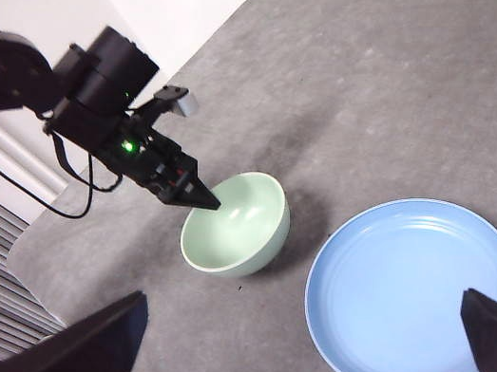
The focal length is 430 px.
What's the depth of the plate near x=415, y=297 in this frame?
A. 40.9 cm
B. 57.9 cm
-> A.
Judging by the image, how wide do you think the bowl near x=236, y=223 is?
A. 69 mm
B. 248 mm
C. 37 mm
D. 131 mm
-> D.
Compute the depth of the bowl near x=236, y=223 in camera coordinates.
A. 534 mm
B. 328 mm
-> A.
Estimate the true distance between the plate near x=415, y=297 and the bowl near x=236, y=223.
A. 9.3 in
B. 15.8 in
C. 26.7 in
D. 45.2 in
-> A.
